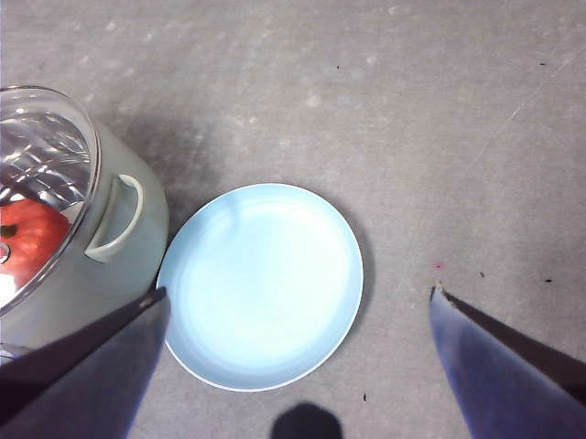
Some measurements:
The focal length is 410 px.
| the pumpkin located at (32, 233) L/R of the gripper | left |
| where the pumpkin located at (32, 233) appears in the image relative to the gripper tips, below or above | above |
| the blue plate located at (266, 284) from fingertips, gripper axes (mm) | left: 32, down: 135 and forward: 239 |
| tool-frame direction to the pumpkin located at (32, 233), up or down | down |
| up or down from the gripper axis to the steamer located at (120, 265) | down |
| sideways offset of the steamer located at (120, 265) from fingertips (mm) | left: 153 |
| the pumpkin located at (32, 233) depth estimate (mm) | 359 |
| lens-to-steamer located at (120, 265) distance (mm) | 353 |
